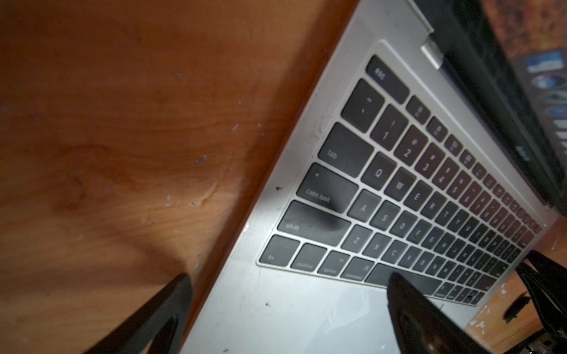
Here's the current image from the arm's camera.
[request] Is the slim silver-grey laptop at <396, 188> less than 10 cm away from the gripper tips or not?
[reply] Yep.
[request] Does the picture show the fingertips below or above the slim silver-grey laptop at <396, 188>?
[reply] Below.
